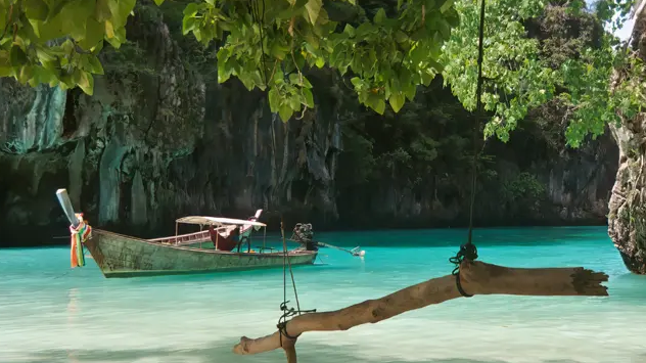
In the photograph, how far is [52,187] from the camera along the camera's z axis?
25993 mm

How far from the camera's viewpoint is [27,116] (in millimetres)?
21142

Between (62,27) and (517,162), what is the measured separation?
39933 millimetres

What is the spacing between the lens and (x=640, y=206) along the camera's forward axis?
13302mm

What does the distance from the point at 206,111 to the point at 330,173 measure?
7726mm

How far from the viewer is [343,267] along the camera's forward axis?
18.5 metres

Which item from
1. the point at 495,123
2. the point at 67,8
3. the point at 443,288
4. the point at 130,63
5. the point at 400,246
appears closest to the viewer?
the point at 67,8

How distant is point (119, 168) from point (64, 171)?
225cm

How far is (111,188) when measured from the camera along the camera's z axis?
25.1 m

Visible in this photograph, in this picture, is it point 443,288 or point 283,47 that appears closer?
point 443,288

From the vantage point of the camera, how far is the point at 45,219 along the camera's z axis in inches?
1021

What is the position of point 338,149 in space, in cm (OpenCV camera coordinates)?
(68, -135, 3203)

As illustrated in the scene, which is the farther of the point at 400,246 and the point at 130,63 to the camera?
the point at 400,246

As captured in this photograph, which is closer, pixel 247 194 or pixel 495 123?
pixel 495 123

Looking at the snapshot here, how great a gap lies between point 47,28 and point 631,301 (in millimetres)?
10749

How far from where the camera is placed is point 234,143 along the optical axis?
28.3m

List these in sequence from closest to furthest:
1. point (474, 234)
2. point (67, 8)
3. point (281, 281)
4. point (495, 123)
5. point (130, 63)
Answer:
1. point (67, 8)
2. point (495, 123)
3. point (281, 281)
4. point (130, 63)
5. point (474, 234)

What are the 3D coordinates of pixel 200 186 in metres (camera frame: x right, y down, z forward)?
(-4.62, 0.20, 28.74)

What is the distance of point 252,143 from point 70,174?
6.67 m

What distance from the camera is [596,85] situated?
10.9 m

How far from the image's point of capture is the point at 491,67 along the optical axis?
35.9 feet

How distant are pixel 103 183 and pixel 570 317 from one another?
18897 mm

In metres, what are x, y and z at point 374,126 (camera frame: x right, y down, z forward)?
(2.59, -2.76, 37.48)
